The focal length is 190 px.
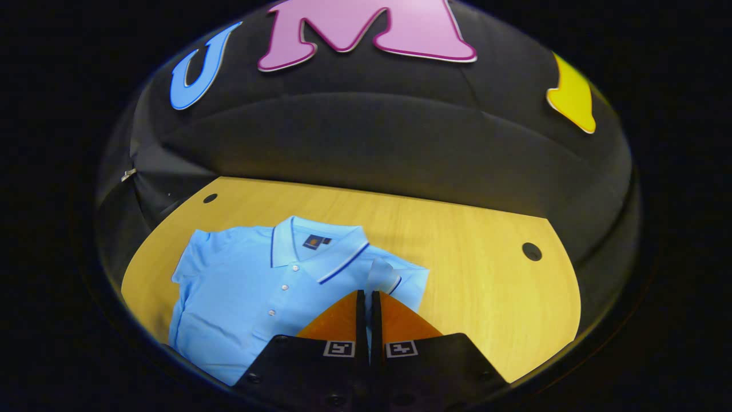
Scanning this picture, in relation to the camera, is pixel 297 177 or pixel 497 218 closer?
pixel 497 218

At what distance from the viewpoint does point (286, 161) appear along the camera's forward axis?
411 millimetres

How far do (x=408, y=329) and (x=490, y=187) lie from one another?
37.4 cm

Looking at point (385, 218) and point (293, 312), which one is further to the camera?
point (385, 218)

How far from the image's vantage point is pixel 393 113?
0.268 metres

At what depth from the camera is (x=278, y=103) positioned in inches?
11.07

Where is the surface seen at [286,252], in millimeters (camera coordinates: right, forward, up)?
(-130, 270, -77)

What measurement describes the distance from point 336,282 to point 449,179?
1.001ft

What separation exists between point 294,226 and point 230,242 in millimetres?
144

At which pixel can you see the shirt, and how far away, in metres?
(251, 292), 0.202 metres

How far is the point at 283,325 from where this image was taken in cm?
16.7

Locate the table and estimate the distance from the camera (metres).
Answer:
(469, 263), 0.243 metres

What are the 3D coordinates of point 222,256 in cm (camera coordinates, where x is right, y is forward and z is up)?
(-27.0, 25.1, -9.7)

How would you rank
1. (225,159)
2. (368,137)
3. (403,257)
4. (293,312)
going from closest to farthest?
(293,312) < (403,257) < (368,137) < (225,159)

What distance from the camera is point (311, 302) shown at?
7.98 inches

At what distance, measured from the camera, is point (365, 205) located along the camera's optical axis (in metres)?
0.375

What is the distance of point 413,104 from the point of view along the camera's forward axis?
0.808ft

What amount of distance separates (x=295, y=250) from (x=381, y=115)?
29.8 cm

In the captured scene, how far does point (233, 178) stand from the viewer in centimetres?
52.5
